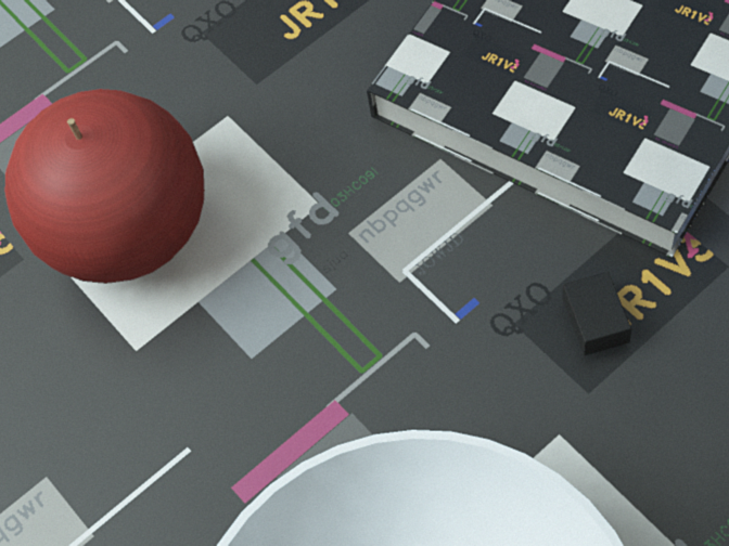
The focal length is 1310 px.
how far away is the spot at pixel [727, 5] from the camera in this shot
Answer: approx. 54.4 centimetres
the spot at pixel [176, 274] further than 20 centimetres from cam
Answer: yes
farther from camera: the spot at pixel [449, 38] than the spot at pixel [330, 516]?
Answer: yes
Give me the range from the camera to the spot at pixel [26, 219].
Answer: approx. 49.4 centimetres
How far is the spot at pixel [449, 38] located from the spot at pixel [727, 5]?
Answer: approx. 11.7 centimetres
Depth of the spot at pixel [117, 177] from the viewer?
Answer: approx. 48.3 centimetres
